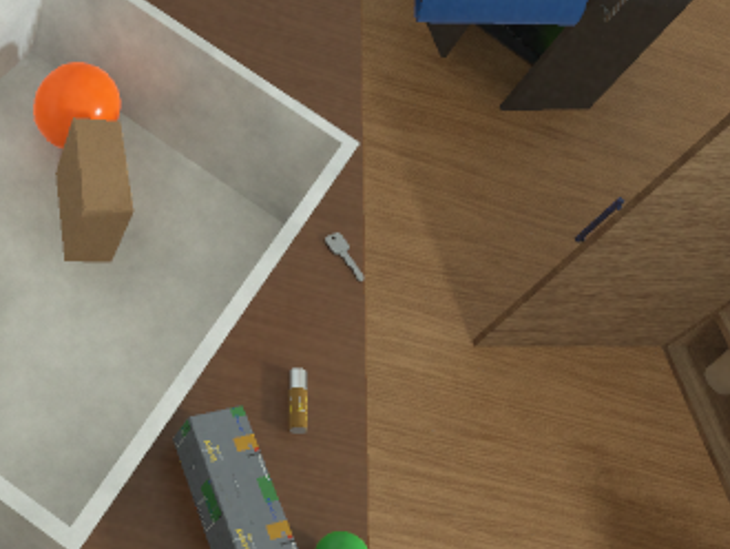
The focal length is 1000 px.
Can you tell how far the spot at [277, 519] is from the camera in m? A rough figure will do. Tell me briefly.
About 0.7 m from the camera.

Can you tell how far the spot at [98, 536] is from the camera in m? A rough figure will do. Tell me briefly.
About 0.7 m from the camera.

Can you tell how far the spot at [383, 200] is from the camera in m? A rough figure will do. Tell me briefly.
About 2.1 m from the camera.

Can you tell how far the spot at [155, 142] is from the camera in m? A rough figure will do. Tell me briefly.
About 0.9 m from the camera.

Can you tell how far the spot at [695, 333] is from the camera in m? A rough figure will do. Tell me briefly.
About 2.1 m from the camera.

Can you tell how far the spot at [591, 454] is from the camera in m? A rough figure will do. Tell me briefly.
About 2.0 m from the camera.

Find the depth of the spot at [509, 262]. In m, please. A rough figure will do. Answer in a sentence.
The depth is 2.1 m.

